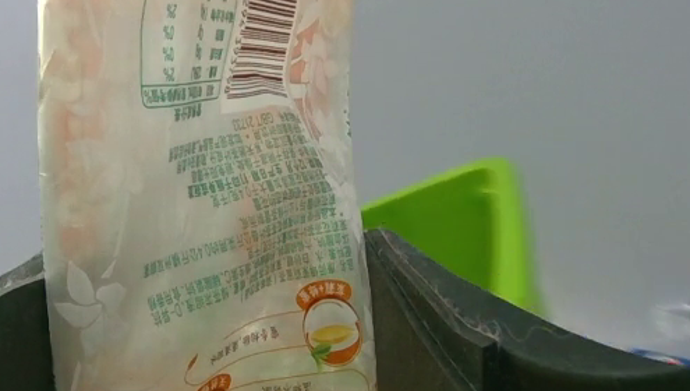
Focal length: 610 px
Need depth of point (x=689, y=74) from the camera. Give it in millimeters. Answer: around 645 millimeters
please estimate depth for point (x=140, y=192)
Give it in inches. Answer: around 3.7 inches
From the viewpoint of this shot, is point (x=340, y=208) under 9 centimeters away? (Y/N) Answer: N
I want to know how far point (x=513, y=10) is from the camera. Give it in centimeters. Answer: around 69.5 centimeters
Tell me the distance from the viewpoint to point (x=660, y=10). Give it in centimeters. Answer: around 62.9 centimeters
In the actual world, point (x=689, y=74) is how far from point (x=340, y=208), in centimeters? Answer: around 63.4 centimeters
